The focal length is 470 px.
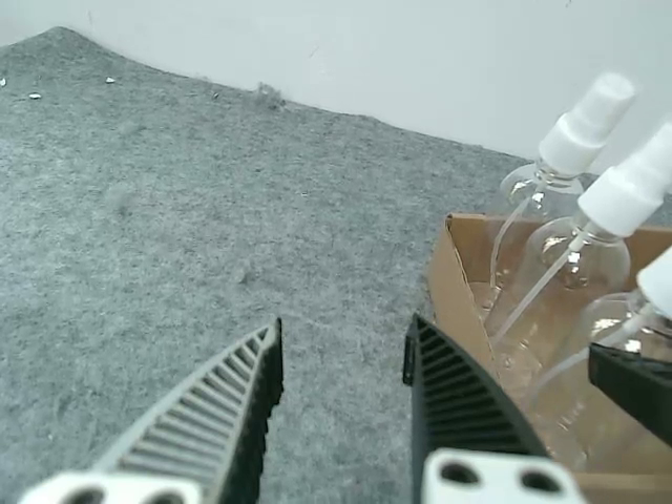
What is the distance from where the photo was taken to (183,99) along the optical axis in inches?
17.96

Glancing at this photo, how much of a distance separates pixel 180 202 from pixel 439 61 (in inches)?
10.09

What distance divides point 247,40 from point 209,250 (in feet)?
0.832

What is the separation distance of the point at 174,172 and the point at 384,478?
26.8 centimetres

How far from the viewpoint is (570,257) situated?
0.196 m

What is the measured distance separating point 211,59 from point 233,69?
0.080ft

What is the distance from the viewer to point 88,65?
0.474m

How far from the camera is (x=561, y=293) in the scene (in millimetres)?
206

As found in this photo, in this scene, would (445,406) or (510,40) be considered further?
(510,40)

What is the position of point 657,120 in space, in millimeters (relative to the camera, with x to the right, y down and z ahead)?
(273, -114, 401)

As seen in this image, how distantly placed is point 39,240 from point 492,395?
29.8 centimetres

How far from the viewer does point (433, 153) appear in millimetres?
435

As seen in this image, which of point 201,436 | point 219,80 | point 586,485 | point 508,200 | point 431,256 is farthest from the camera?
point 219,80

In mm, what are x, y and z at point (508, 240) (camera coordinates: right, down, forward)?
(93, -8, 255)

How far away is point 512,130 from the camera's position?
440 mm

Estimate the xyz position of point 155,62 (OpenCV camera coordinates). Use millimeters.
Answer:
(-188, -202, 499)

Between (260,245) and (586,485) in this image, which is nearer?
(586,485)

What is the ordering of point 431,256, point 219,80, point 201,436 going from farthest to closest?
point 219,80 > point 431,256 > point 201,436

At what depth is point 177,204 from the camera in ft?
1.112

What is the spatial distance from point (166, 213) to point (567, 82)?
0.343 m

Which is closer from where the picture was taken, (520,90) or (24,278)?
(24,278)

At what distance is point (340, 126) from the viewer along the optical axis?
1.484 ft

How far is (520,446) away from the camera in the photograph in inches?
3.18
